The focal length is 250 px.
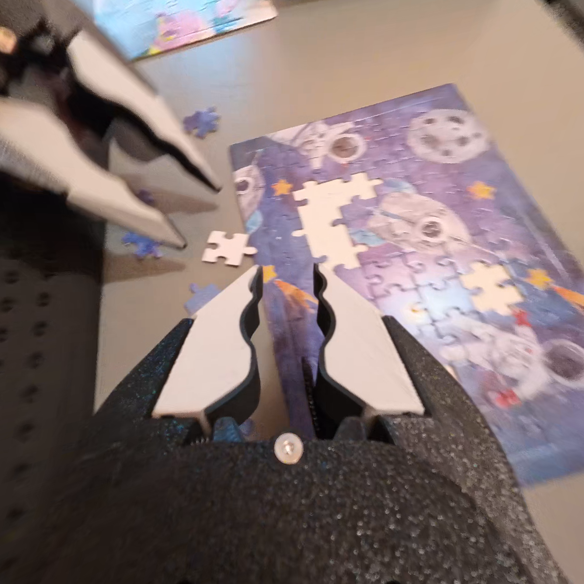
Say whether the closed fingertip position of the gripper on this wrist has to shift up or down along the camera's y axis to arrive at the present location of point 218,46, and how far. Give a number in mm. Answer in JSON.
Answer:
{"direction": "up", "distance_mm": 264}

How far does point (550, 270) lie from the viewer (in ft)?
0.551

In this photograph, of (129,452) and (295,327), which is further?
(295,327)

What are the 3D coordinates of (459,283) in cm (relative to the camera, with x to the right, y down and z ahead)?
(11.7, -0.6, 17.1)

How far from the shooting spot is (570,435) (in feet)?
0.455

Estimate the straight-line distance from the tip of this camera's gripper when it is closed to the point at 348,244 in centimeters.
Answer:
6.1

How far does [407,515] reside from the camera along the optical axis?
43mm

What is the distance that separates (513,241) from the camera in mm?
176

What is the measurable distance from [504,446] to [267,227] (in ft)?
0.683

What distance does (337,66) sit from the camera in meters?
0.249

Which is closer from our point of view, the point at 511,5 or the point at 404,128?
the point at 404,128

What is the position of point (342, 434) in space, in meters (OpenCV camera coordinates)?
(0.012, 0.033, 0.057)

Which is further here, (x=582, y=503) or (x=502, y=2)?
(x=502, y=2)

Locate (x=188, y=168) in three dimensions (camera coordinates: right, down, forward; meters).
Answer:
(-0.076, -0.090, 0.178)

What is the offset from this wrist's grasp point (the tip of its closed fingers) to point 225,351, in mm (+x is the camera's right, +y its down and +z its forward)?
(-21, 34, -73)

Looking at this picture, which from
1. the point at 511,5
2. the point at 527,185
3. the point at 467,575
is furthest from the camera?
the point at 511,5

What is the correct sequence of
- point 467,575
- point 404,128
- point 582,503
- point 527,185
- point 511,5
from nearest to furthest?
point 467,575
point 582,503
point 527,185
point 404,128
point 511,5

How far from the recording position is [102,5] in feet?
1.069

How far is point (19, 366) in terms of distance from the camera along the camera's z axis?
0.160 meters

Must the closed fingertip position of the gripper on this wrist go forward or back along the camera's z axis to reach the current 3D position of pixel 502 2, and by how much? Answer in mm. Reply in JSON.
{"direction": "forward", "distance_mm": 101}

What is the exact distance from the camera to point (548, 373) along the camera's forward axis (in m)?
0.149

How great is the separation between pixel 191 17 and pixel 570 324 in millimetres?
484

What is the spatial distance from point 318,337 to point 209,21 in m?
0.391

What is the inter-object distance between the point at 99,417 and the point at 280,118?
0.266 metres

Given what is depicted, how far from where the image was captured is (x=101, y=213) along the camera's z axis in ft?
0.457

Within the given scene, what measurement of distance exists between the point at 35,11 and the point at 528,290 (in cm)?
31.7

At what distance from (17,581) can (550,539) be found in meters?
0.275
